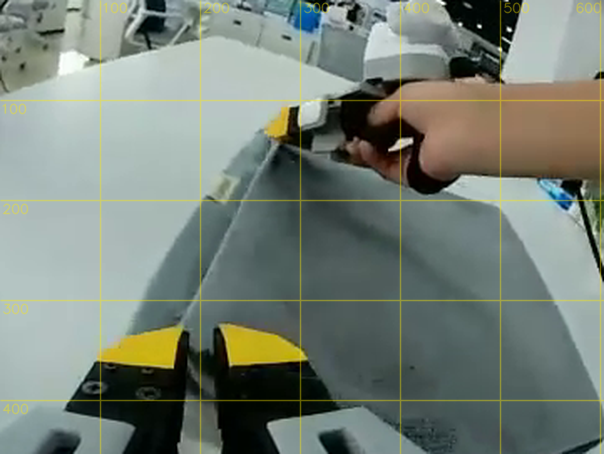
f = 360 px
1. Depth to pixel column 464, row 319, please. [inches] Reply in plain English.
Measured from the camera, pixel column 464, row 319 is 9.2 in away.
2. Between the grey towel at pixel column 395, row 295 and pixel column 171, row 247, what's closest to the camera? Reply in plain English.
Comparing the grey towel at pixel column 395, row 295 with pixel column 171, row 247, the nearer to the camera is pixel column 171, row 247.
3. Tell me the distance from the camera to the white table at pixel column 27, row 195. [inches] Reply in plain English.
The z-distance from the camera to the white table at pixel column 27, row 195 is 6.7 in.
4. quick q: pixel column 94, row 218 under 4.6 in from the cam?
No.
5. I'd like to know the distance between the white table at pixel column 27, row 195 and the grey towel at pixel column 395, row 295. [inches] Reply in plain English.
The white table at pixel column 27, row 195 and the grey towel at pixel column 395, row 295 sit about 9.6 in from each other.
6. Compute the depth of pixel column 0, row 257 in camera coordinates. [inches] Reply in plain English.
The distance between the camera and pixel column 0, row 257 comes out to 5.2 in.
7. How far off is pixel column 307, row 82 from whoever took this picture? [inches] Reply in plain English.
From the lens, pixel column 307, row 82 is about 29.4 in away.
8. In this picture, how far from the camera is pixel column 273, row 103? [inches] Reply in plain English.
From the lens, pixel column 273, row 103 is about 20.3 in away.
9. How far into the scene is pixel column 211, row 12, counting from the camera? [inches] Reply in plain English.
Pixel column 211, row 12 appears at a camera distance of 94.2 in.
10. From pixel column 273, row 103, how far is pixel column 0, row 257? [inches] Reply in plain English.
Measured point to point, pixel column 273, row 103 and pixel column 0, row 257 are 17.7 in apart.
